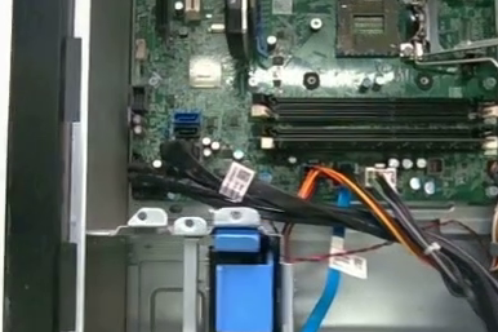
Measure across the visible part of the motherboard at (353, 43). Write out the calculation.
True size ≈ 22.5 cm
Edge pixels: (134, 43), (484, 43)
Size in pixels = 484 - 134 = 350 px
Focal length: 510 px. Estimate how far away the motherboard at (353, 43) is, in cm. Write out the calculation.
Distance = focal length * true size / size in pixels = 510 * 22.5 / 350 = 32.8 cm
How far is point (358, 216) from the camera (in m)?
0.287
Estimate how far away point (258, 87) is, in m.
0.341
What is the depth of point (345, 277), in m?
0.350
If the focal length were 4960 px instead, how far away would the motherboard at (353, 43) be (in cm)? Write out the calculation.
Distance = focal length * true size / size in pixels = 4960 * 22.5 / 350 = 318.9 cm
